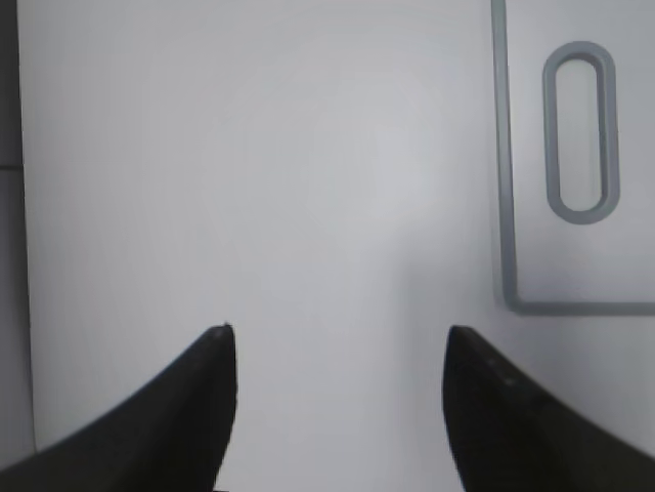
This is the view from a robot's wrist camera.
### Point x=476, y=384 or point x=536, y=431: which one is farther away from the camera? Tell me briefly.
My answer is point x=476, y=384.

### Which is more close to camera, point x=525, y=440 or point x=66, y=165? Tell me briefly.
Point x=525, y=440 is closest.

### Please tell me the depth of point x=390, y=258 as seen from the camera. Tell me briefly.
Maybe 0.347 m.

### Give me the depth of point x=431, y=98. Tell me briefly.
Its depth is about 0.336 m.

